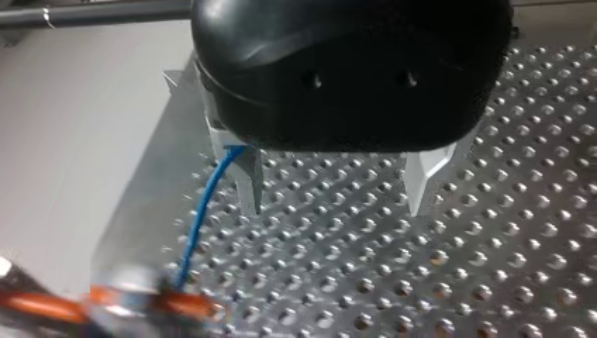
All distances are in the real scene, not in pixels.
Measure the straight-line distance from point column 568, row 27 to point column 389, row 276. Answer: Around 27.6 centimeters.
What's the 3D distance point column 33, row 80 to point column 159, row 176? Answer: Around 174.9 centimeters.
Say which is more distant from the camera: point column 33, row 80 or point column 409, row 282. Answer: Point column 33, row 80.
